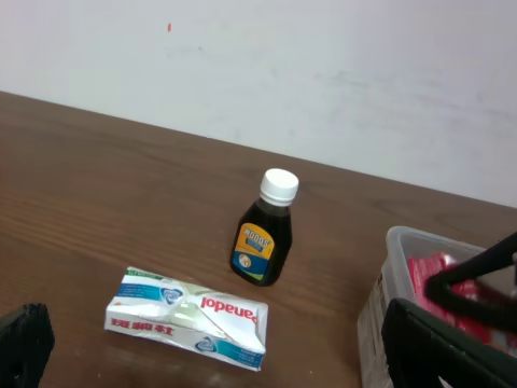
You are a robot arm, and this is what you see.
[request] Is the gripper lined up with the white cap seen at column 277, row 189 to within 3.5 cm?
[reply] no
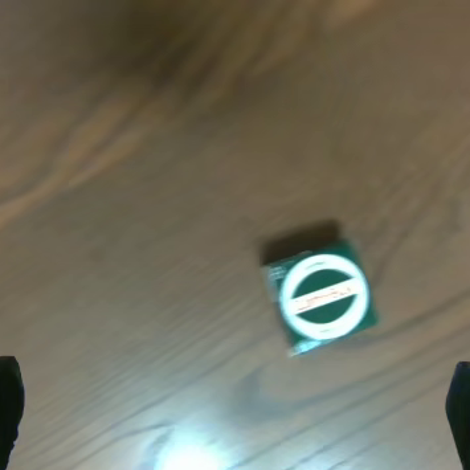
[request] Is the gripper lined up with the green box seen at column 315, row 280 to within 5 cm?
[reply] no
